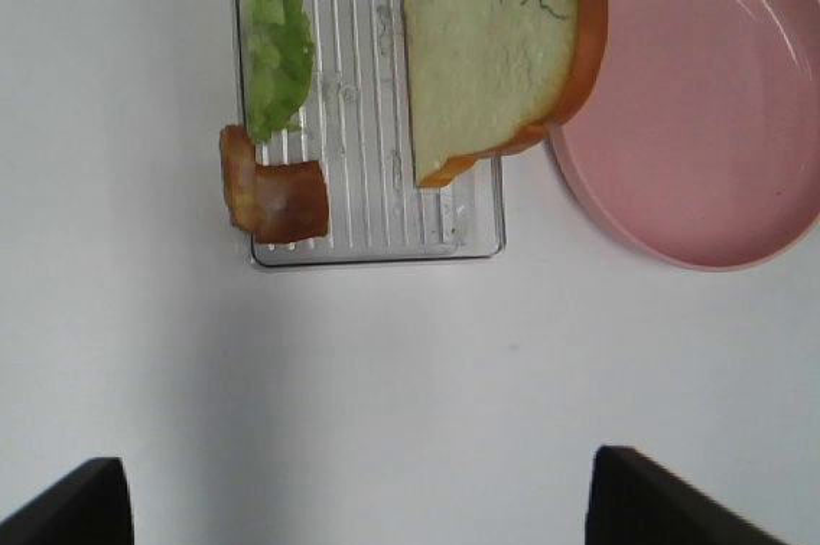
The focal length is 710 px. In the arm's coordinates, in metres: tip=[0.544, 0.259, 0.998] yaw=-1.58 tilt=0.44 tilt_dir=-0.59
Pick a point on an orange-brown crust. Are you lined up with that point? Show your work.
Orange-brown crust: at (591, 29)
Where the gripper would land: (218, 372)
Offset right in the image: about 0.132 m
Offset up in the image: about 0.147 m
Image right, in the arm's axes = (cos(yaw), sin(yaw)) = (cos(-1.58), sin(-1.58)) = (-0.009, -1.000)
Image up, in the arm's axes = (-sin(yaw), cos(yaw)) = (1.000, -0.009)
Move = offset right * image right + offset up * image up = 0.132 * (-0.009, -1.000) + 0.147 * (1.000, -0.009) = (0.146, -0.133) m
Goal = tip + move = (0.544, 0.259) + (0.146, -0.133) = (0.690, 0.126) m
Length of the move = sqrt(0.146^2 + (-0.133)^2) = 0.197 m
Lined up (within 0.02 m)? 0.197 >= 0.02, so no
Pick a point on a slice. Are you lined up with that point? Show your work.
Slice: at (500, 68)
Where the gripper would land: (218, 372)
Offset right in the image: about 0.118 m
Offset up in the image: about 0.146 m
Image right, in the arm's axes = (cos(yaw), sin(yaw)) = (cos(-1.58), sin(-1.58)) = (-0.009, -1.000)
Image up, in the arm's axes = (-sin(yaw), cos(yaw)) = (1.000, -0.009)
Move = offset right * image right + offset up * image up = 0.118 * (-0.009, -1.000) + 0.146 * (1.000, -0.009) = (0.145, -0.119) m
Goal = tip + move = (0.544, 0.259) + (0.145, -0.119) = (0.689, 0.140) m
Length of the move = sqrt(0.145^2 + (-0.119)^2) = 0.188 m
Lined up (within 0.02 m)? 0.188 >= 0.02, so no
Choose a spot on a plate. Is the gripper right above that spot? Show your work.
Plate: at (690, 154)
Where the gripper would land: (218, 372)
Offset right in the image: about 0.290 m
Offset up in the image: about 0.137 m
Image right, in the arm's axes = (cos(yaw), sin(yaw)) = (cos(-1.58), sin(-1.58)) = (-0.009, -1.000)
Image up, in the arm's axes = (-sin(yaw), cos(yaw)) = (1.000, -0.009)
Move = offset right * image right + offset up * image up = 0.290 * (-0.009, -1.000) + 0.137 * (1.000, -0.009) = (0.134, -0.291) m
Goal = tip + move = (0.544, 0.259) + (0.134, -0.291) = (0.678, -0.032) m
Length of the move = sqrt(0.134^2 + (-0.291)^2) = 0.320 m
Lined up (within 0.02 m)? 0.320 >= 0.02, so no
